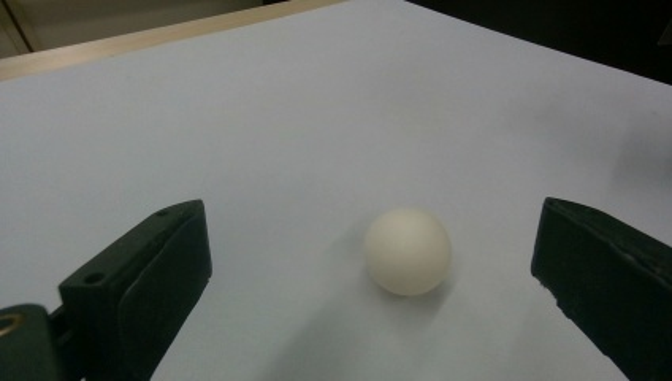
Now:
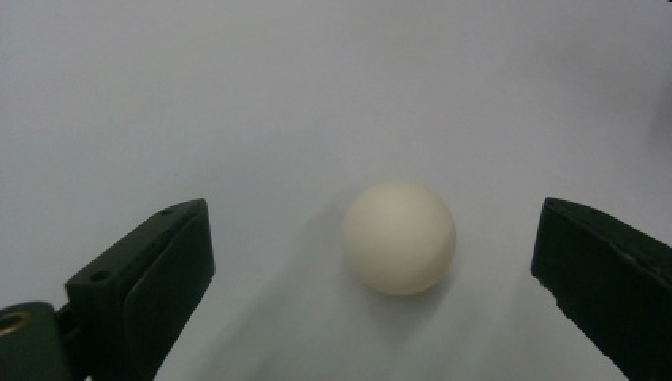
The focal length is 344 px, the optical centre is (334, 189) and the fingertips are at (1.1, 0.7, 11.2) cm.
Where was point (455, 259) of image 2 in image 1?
[451, 273]
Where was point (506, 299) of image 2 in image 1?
[500, 303]
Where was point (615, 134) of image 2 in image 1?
[586, 175]
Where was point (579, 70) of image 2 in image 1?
[554, 126]
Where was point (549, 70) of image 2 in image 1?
[529, 126]
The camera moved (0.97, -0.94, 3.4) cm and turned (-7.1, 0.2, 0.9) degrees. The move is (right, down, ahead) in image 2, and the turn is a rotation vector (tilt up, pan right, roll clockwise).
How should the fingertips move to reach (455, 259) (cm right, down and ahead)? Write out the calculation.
Match in image 1: (451, 273)
Lens distortion: small
Without the rotation = (451, 273) rotated by (7.1, -0.2, -0.9) degrees = (448, 227)
Parallax in y = 227 − 259 = -32 px
Pixels from centre = 227 − 189 = 38 px
Depth = (focal length × move down − pixels from centre × move ahead) / parallax = (344 × (-0.94) − 38 × 3.4) / (-32) = (-323.36 − 129.2) / (-32) = -452.56 / (-32) = 14.1 cm
Right of the camera = (x − centre x) × depth / focal length = (455 − 334) × 14.1 / 344 = 5.0 cm
Down from the camera = (y − centre y) × depth / focal length = (259 − 189) × 14.1 / 344 = 2.9 cm
Offset = (right, down, depth) − fingertips = (5.0, 2.9, 14.1) − (1.1, 0.7, 11.2) = (3.9, 2.2, 2.9) cm
Between the fingers? no
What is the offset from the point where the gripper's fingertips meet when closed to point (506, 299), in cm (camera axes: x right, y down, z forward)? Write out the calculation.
Match in image 1: (500, 303)
Lens distortion: small
Without the rotation = (500, 303) rotated by (7.1, -0.2, -0.9) degrees = (495, 255)
Parallax in y = 255 − 299 = -44 px
Pixels from centre = 255 − 189 = 66 px
Depth = (focal length × move down − pixels from centre × move ahead) / parallax = (344 × (-0.94) − 66 × 3.4) / (-44) = (-323.36 − 224.4) / (-44) = -547.76 / (-44) = 12.4 cm
Right of the camera = (x − centre x) × depth / focal length = (506 − 334) × 12.4 / 344 = 6.2 cm
Down from the camera = (y − centre y) × depth / focal length = (299 − 189) × 12.4 / 344 = 4.0 cm
Offset = (right, down, depth) − fingertips = (6.2, 4.0, 12.4) − (1.1, 0.7, 11.2) = (5.1, 3.3, 1.2) cm
Between the fingers? no
